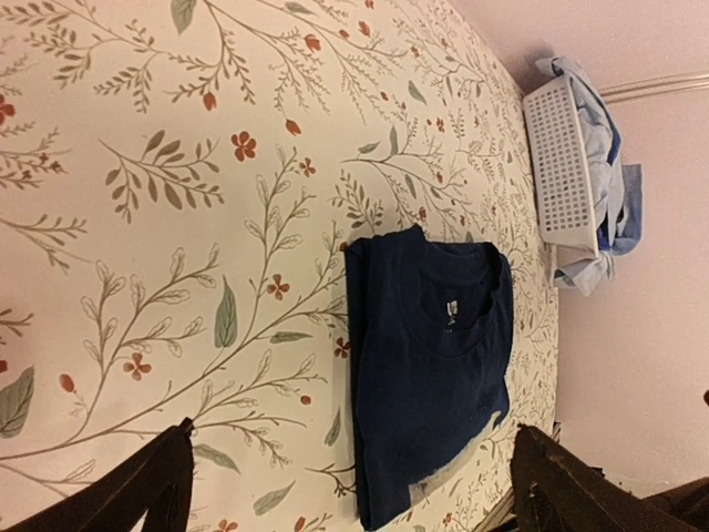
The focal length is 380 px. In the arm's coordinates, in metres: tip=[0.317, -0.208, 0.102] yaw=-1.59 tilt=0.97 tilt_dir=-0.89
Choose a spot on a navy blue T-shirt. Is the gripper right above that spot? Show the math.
Navy blue T-shirt: at (429, 304)
Where the gripper would land: (193, 387)
Error right in the picture ≈ 0.169 m
Error up in the picture ≈ 0.040 m
Picture right, in the arm's axes = (cos(yaw), sin(yaw)) = (cos(-1.59), sin(-1.59)) = (-0.019, -1.000)
Picture up, in the arm's axes = (-sin(yaw), cos(yaw)) = (1.000, -0.019)
Move = error right * picture right + error up * picture up = 0.169 * (-0.019, -1.000) + 0.040 * (1.000, -0.019) = (0.037, -0.170) m
Target = tip + move = (0.317, -0.208) + (0.037, -0.170) = (0.354, -0.378) m
Distance to move = sqrt(0.037^2 + (-0.170)^2) = 0.174 m
Lined up (within 0.02 m)? 0.174 >= 0.02, so no
